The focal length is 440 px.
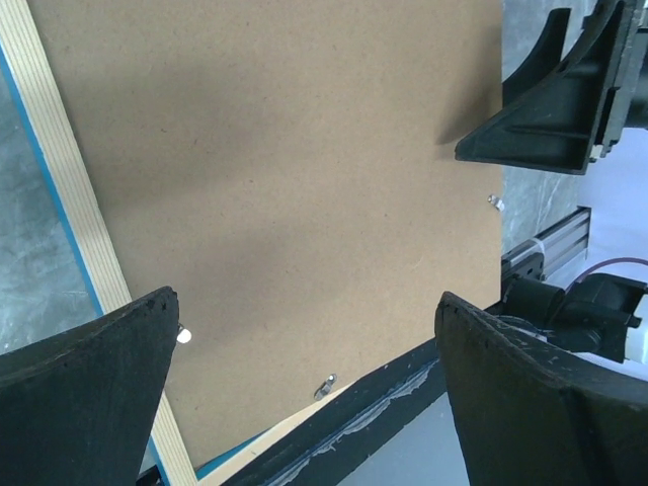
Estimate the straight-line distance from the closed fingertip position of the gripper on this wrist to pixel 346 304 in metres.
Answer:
0.173

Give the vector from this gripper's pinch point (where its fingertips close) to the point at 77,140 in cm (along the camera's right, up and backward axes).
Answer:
(-10.9, 6.6, -5.4)

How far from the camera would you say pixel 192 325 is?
10.15 inches

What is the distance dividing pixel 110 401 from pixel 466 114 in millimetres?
311

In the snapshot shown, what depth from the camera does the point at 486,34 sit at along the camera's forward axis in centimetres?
32.3

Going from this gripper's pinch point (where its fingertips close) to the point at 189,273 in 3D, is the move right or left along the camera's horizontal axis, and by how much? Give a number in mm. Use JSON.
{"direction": "left", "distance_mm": 71}

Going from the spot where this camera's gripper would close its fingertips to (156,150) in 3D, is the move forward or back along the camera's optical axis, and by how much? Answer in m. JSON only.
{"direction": "forward", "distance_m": 0.075}

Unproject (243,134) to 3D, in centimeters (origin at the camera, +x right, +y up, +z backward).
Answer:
(-4.5, 6.2, -24.8)

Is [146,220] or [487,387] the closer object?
[487,387]

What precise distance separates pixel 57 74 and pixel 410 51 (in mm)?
210

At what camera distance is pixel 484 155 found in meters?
0.296

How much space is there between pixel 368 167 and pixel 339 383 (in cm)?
16.5

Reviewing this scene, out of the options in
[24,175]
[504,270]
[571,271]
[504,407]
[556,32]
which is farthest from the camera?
[571,271]

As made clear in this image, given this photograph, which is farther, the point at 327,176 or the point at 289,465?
the point at 289,465

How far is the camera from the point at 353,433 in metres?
0.402

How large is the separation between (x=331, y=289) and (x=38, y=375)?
0.782 feet

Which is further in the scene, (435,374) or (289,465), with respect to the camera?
(435,374)

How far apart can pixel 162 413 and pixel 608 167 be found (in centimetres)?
73.5

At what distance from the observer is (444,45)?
305mm

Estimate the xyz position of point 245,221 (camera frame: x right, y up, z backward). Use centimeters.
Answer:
(-4.7, 1.3, -26.1)

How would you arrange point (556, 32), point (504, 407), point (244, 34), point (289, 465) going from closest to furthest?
point (504, 407) → point (244, 34) → point (556, 32) → point (289, 465)

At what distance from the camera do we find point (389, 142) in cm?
30.2

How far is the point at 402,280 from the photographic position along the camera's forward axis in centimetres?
34.2

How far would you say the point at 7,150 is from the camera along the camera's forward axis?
197 mm

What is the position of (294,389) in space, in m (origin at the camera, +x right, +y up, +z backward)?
(-0.021, -0.105, -0.314)

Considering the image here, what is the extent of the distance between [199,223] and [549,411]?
0.208 metres

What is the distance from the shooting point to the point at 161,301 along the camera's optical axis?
0.436 ft
